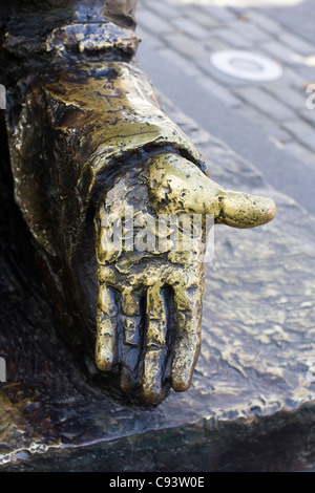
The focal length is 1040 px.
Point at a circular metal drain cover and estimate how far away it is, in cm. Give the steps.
Location: (246, 65)
Opposite edges: (210, 57), (281, 73)
Apparent span = √((281 - 210)² + (73 - 57)²) = 73 px
True span ≈ 25.0 cm
Depth = focal length · true span / apparent span = 1040 · 25.0 / 73 = 356.2 cm
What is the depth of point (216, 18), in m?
3.974
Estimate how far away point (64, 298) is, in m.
1.568
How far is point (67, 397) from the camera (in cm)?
160.2
